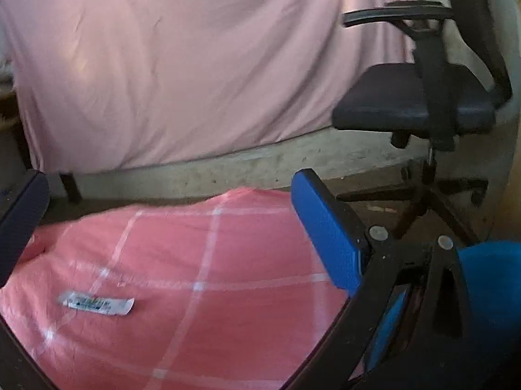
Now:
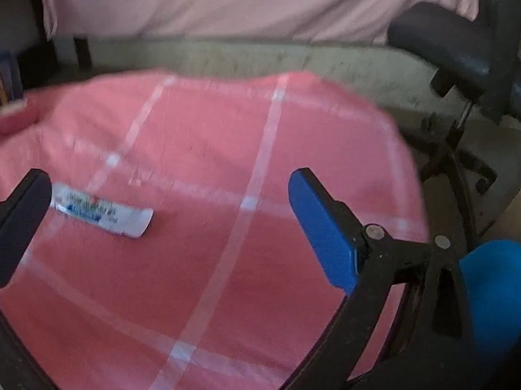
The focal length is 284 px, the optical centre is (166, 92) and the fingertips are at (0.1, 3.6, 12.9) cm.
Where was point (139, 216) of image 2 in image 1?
[126, 303]
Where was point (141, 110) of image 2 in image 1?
[121, 237]
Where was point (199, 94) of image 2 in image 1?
[161, 219]
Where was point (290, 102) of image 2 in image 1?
[227, 214]
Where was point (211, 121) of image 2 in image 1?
[171, 237]
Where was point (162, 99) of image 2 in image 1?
[134, 228]
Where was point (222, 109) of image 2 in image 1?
[178, 227]
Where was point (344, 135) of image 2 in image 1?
[270, 228]
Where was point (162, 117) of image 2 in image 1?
[136, 240]
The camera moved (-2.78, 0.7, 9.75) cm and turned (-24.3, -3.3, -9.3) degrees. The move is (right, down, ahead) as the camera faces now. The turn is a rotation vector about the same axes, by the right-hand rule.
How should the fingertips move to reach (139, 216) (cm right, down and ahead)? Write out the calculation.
Same point in image 1: (126, 303)
Lens distortion: too large to triangulate
Depth: about 15.8 cm
Right of the camera: about -1.6 cm
Down from the camera: about 7.4 cm
Offset = (right, down, depth) - fingertips = (-1.6, 7.4, 15.8) - (0.1, 3.6, 12.9) = (-1.7, 3.8, 2.9) cm
Would closing now pinch that exact spot? no
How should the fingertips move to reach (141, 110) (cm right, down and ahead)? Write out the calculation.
Same point in image 1: (121, 237)
Lens distortion: too large to triangulate
Depth: about 24.3 cm
Right of the camera = (x - centre x) * depth / focal length = (141 - 166) * 24.3 / 284 = -2.1 cm
Down from the camera = (y - centre y) * depth / focal length = (110 - 92) * 24.3 / 284 = 1.5 cm
Offset = (right, down, depth) - fingertips = (-2.1, 1.5, 24.3) - (0.1, 3.6, 12.9) = (-2.2, -2.1, 11.4) cm
Would closing now pinch that exact spot? no
